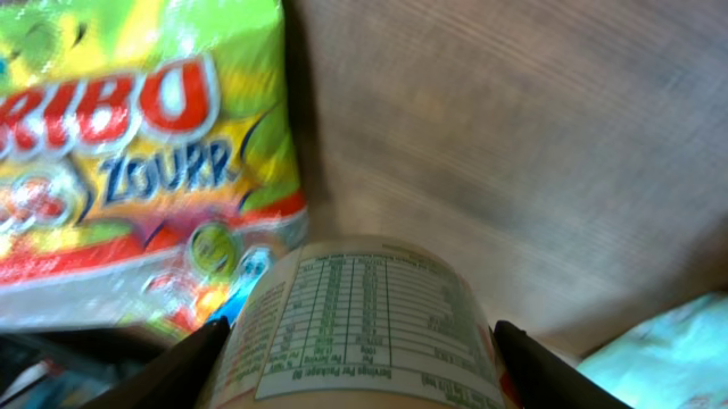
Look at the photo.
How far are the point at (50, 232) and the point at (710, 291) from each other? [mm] Approx. 226 millimetres.
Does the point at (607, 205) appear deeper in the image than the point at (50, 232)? Yes.
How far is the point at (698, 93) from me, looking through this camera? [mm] Approx. 96 millimetres.
